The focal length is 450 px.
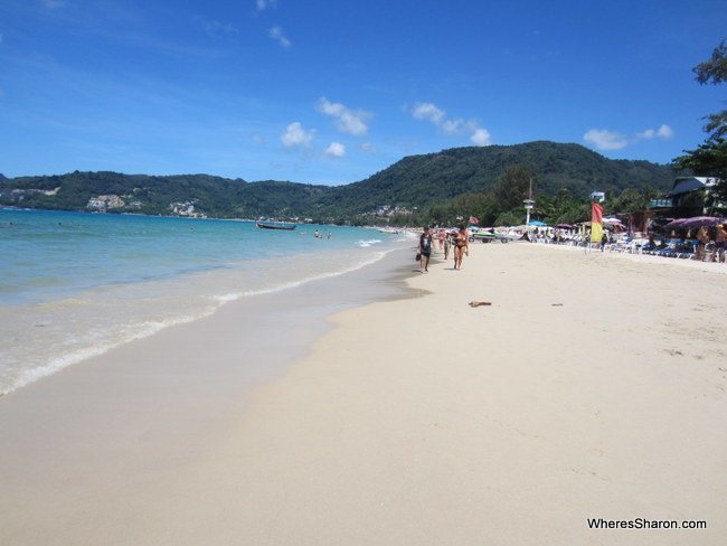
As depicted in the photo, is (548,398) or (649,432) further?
(548,398)

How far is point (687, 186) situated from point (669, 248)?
2588 cm

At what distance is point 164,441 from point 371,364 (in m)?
2.47

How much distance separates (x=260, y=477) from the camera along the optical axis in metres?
2.80

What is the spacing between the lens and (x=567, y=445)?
3.22m

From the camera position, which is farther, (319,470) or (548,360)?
(548,360)

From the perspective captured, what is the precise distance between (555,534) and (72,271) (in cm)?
1510

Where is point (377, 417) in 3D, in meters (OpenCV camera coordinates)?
(0.11, 1.18, 3.69)

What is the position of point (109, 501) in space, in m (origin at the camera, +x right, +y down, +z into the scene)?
(-1.43, 1.29, 2.54)

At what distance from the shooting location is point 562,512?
8.18 feet

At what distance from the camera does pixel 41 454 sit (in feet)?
10.0

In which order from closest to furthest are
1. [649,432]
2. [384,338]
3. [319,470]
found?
[319,470] → [649,432] → [384,338]

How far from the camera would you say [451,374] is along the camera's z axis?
4.77 metres

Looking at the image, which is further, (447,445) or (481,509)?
(447,445)

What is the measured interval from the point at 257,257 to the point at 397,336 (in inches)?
748

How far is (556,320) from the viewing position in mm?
7418

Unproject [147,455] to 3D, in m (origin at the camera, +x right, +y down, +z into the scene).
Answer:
(-1.46, 1.23, 3.05)

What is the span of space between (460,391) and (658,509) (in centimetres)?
191

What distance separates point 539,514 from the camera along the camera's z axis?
2.48 meters

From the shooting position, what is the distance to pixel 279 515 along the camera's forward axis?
7.98 feet

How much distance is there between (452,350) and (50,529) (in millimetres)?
4325

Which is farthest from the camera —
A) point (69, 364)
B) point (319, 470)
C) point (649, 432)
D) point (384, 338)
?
point (384, 338)

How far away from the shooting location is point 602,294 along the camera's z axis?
10344mm
